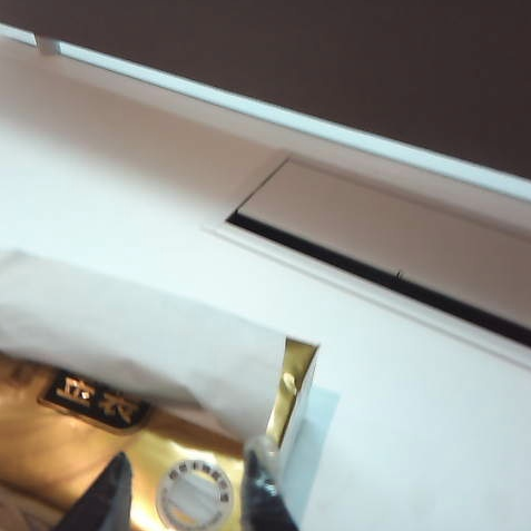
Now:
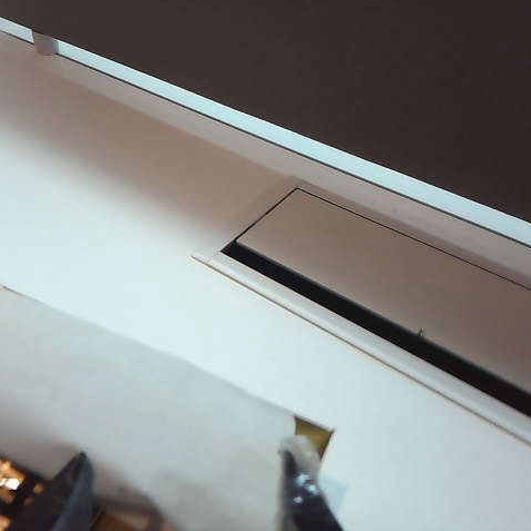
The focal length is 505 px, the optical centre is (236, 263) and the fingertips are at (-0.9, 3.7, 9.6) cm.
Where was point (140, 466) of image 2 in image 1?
[176, 368]
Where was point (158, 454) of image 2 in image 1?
[188, 360]
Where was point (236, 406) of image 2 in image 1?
[242, 330]
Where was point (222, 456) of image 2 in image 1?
[233, 360]
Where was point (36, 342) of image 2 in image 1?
[93, 296]
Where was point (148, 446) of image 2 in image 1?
[181, 356]
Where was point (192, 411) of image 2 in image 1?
[210, 333]
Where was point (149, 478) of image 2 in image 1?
[183, 374]
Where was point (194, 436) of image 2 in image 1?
[212, 348]
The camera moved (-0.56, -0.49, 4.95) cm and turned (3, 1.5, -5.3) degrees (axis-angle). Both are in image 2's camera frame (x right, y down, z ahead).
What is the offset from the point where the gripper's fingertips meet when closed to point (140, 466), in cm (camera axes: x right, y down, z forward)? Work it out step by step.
Match in image 1: (176, 368)
Lens distortion: small
With the camera's turn undone = (176, 368) rotated by (-3, -1.5, 5.3) degrees = (151, 390)
Disparity in y = 390 − 466 = -76 px
Pixels from centre = 390 − 263 = 127 px
Depth = (focal length × move down − pixels from centre × move ahead) ÷ disparity = (505 × (-0.49) − 127 × 4.95) ÷ (-76) = (-247.45 − 628.65) ÷ (-76) = -876.1 ÷ (-76) = 11.5 cm
Right of the camera = (x − centre x) × depth ÷ focal length = (140 − 236) × 11.5 ÷ 505 = -2.2 cm
Down from the camera = (y − centre y) × depth ÷ focal length = (466 − 263) × 11.5 ÷ 505 = 4.6 cm
From the fingertips = (right, down, depth) − fingertips = (-2.2, 4.6, 11.5) − (-0.9, 3.7, 9.6) = (-1.3, 0.9, 1.9) cm
If I closed now, would that point be between the fingertips? maybe
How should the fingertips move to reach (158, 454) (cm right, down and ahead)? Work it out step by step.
Match in image 1: (188, 360)
Lens distortion: small
With the camera's turn undone = (188, 360) rotated by (-3, -1.5, 5.3) degrees = (164, 382)
Disparity in y = 382 − 454 = -72 px
Pixels from centre = 382 − 263 = 119 px
Depth = (focal length × move down − pixels from centre × move ahead) ÷ disparity = (505 × (-0.49) − 119 × 4.95) ÷ (-72) = (-247.45 − 589.05) ÷ (-72) = -836.5 ÷ (-72) = 11.6 cm
Right of the camera = (x − centre x) × depth ÷ focal length = (158 − 236) × 11.6 ÷ 505 = -1.8 cm
Down from the camera = (y − centre y) × depth ÷ focal length = (454 − 263) × 11.6 ÷ 505 = 4.4 cm
From the fingertips = (right, down, depth) − fingertips = (-1.8, 4.4, 11.6) − (-0.9, 3.7, 9.6) = (-0.9, 0.7, 2.0) cm
If I closed now, would that point be between the fingertips? maybe
